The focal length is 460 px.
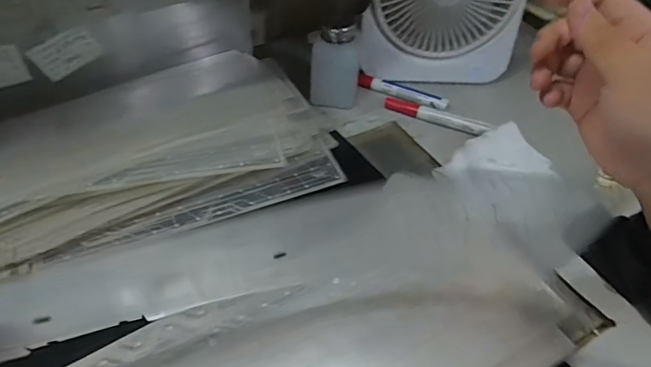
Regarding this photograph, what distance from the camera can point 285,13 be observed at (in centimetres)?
70.8

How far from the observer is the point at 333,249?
1.249 ft

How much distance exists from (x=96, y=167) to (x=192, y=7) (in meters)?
0.221

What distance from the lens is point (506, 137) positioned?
52.4 centimetres

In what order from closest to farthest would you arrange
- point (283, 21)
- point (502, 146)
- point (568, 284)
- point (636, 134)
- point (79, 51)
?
point (636, 134)
point (568, 284)
point (79, 51)
point (502, 146)
point (283, 21)

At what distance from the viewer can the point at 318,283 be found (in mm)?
354

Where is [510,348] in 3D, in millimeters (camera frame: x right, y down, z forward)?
(133, 118, 334)

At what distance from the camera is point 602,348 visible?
1.167 ft

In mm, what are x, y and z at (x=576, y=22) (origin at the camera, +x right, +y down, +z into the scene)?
(153, -98, 283)

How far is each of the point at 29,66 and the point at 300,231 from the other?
31.8 centimetres

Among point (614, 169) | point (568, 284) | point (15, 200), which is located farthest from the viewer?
point (568, 284)

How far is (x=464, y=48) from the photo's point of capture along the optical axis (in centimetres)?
58.6

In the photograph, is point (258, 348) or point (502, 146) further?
point (502, 146)

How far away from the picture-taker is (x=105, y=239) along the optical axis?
392mm

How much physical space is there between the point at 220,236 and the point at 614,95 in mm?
292

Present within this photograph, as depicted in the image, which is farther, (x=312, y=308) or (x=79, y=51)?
(x=79, y=51)

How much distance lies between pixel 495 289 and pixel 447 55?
33.7cm

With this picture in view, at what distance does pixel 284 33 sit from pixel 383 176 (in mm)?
351

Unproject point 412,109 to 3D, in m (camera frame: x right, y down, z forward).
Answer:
(0.106, -0.090, 0.568)

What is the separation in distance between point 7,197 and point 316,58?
33.4 centimetres

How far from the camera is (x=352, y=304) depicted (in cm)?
34.1

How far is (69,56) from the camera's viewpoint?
0.468 m

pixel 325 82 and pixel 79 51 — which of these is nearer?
pixel 79 51
